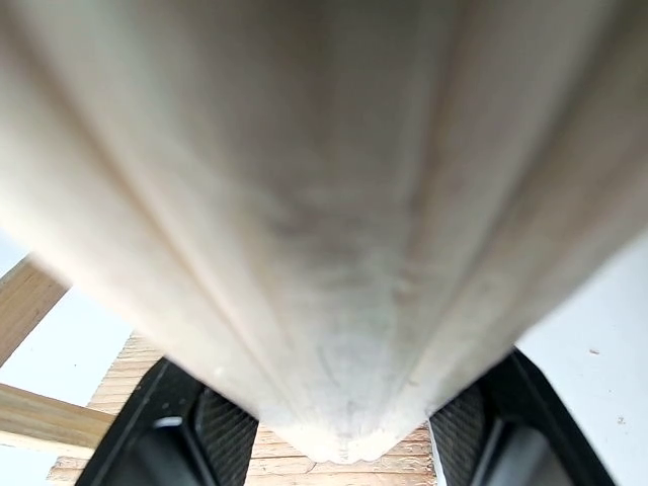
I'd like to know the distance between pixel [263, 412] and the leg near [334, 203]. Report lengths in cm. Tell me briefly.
~5.4 cm
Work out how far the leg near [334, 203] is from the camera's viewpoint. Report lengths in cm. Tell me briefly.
3.6 cm, roughly.
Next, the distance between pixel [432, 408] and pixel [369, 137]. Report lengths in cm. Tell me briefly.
Approximately 5.7 cm.
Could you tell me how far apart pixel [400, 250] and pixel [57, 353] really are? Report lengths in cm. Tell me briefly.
About 33.6 cm.
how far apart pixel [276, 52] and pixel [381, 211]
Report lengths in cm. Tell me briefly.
roughly 1.9 cm
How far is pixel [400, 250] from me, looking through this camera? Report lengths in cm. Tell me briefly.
Close to 3.9 cm.
